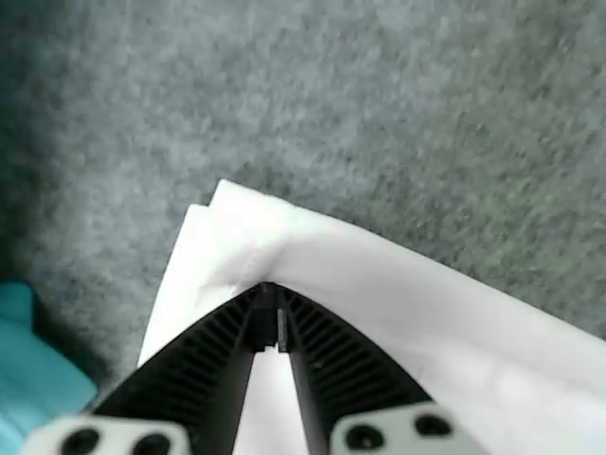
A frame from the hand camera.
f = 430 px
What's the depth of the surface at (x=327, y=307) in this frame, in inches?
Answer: Approx. 4.6 inches
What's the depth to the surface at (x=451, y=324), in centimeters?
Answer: Approx. 11.9 centimeters
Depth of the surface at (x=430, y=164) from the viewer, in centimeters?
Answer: Approx. 10.7 centimeters
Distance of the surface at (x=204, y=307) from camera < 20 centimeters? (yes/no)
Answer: Yes
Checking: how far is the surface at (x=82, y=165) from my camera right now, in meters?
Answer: Approx. 0.103 meters
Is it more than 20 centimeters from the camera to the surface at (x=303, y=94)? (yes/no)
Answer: No
